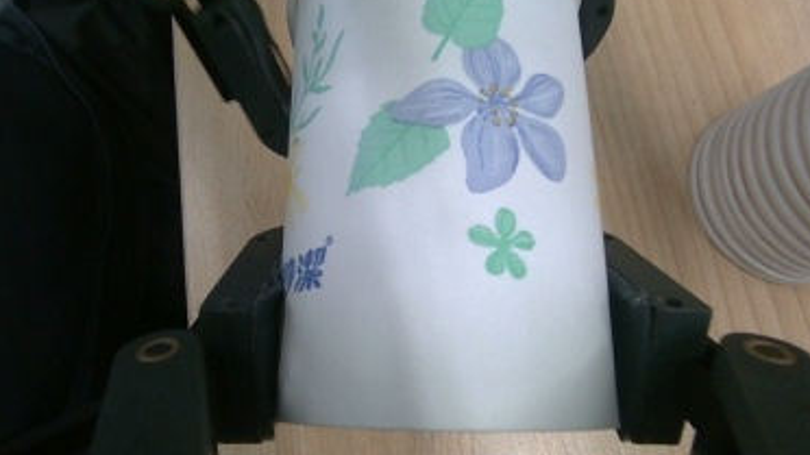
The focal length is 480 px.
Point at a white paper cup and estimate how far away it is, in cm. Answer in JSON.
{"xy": [769, 160], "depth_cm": 14.8}
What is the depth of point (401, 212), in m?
0.067
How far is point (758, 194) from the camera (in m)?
0.153
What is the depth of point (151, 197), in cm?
24.5
